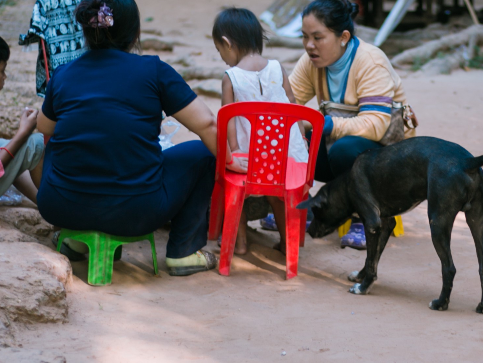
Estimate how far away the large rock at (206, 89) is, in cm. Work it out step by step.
Opposite edges: (191, 86), (221, 92)
Physical size ≈ 33.1 cm
Apparent size = √((221 - 191)² + (92 - 86)²) = 31 px
Focal length ≈ 1290 px
Distance from the camera = focal length · physical size / apparent size = 1290 · 33.1 / 31 = 1377.4 cm
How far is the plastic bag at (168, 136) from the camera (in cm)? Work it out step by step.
Opposite edges: (172, 121), (162, 150)
Physical size ≈ 19.7 cm
Apparent size = √((172 - 162)² + (150 - 121)²) = 31 px
Distance from the camera = focal length · physical size / apparent size = 1290 · 19.7 / 31 = 819.8 cm
